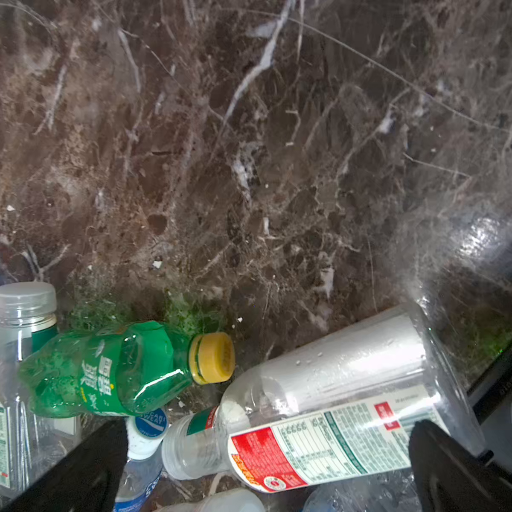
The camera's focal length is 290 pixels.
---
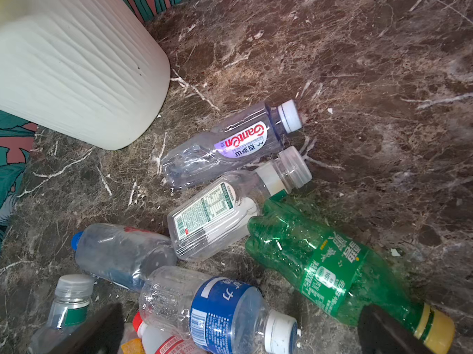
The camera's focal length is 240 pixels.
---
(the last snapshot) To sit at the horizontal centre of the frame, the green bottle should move left.
